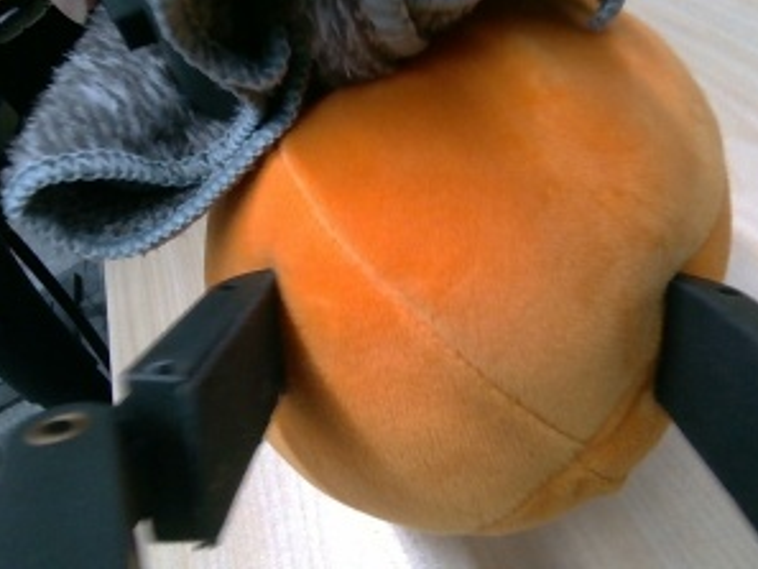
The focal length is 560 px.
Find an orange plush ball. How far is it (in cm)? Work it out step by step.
Pixel: (483, 205)
Edges: (369, 85), (621, 478)
Size in pixels = sqrt((621 - 369)^2 + (478 - 85)^2) = 467 px
Actual size ≈ 8.1 cm
Distance from the camera = focal length * actual size / size in pixels = 560 * 8.1 / 467 = 9.7 cm
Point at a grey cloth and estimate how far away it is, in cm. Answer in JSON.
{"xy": [126, 164], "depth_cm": 9.0}
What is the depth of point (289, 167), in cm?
9.7
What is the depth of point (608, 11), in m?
0.096
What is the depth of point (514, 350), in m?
0.089
